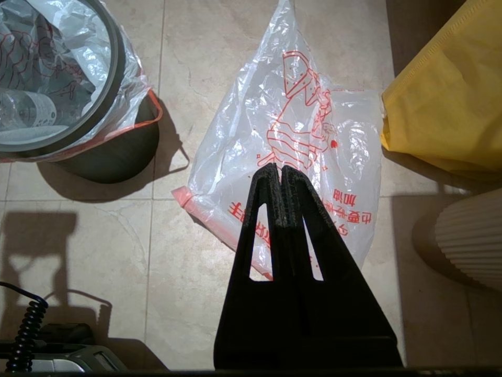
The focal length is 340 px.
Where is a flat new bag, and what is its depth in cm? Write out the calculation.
Position in the image: (283, 120)
Endpoints: (221, 103), (379, 190)
Span in pixels = √((379 - 221)² + (190 - 103)²) = 180 px
Physical span ≈ 32.8 cm
Distance from the camera = focal length · physical span / span in pixels = 340 · 32.8 / 180 = 62.0 cm
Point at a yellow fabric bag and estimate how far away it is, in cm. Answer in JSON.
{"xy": [481, 79], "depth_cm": 45.9}
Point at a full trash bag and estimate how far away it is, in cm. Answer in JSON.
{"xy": [69, 32], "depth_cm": 48.6}
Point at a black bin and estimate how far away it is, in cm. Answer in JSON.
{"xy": [116, 152], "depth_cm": 57.7}
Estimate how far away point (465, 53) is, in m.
0.46
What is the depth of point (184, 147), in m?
0.70
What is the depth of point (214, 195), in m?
0.58
